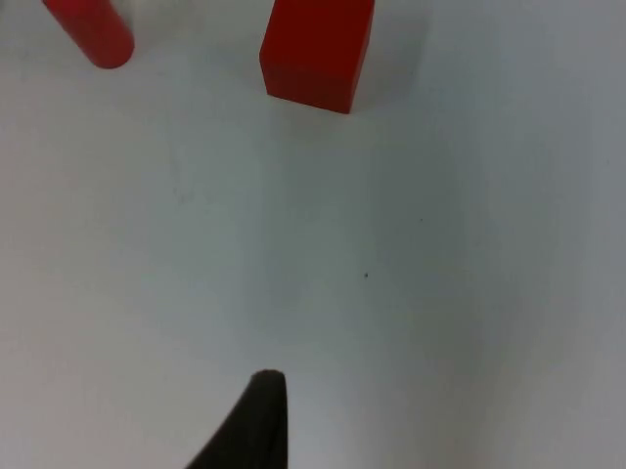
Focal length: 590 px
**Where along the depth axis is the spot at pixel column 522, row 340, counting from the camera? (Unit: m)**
0.32 meters.

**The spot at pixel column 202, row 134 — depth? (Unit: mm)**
345 millimeters.

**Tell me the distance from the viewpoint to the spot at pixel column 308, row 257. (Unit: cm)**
33 centimeters.

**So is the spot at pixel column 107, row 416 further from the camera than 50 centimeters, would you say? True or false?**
False.

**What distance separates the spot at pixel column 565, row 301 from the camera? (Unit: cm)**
32 centimeters.

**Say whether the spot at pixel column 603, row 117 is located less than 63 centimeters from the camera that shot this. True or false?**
True.

